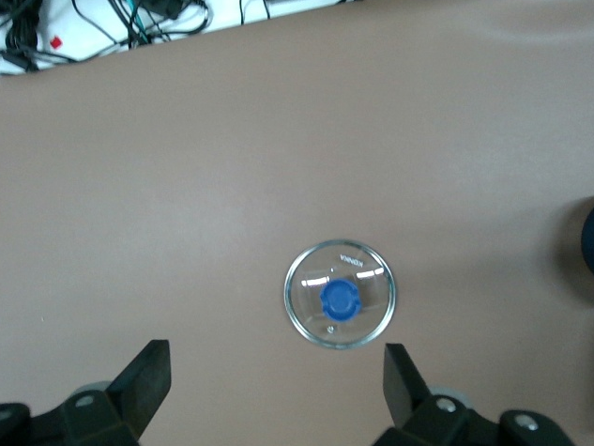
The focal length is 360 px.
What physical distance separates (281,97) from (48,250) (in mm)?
475

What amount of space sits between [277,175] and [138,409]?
1.582 ft

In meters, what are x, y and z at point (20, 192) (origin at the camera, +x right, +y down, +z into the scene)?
(-0.479, -0.052, 0.628)

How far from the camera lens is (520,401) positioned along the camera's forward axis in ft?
1.78

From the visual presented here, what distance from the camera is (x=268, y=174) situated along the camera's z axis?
1.916ft

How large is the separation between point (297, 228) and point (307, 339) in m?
0.18

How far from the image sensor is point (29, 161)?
24.69 inches

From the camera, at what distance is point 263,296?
0.58 metres

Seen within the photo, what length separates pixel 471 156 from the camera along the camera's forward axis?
55.2 cm

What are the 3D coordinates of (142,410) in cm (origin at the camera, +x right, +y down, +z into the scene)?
(-5.3, 6.5, 12.4)

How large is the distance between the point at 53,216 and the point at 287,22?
1.674 feet

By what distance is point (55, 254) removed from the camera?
621 mm

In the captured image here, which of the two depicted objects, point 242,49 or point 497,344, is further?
point 242,49

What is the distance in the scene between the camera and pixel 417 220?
560 mm

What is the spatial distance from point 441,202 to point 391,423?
0.35 meters

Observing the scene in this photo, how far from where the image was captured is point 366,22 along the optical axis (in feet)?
1.87

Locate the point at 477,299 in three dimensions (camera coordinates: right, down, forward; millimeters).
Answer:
(276, 116, 550)

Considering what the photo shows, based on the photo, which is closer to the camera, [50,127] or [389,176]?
[389,176]

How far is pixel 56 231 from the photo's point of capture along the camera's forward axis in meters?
0.62

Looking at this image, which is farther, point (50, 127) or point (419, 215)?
point (50, 127)

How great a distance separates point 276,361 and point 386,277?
0.22 meters
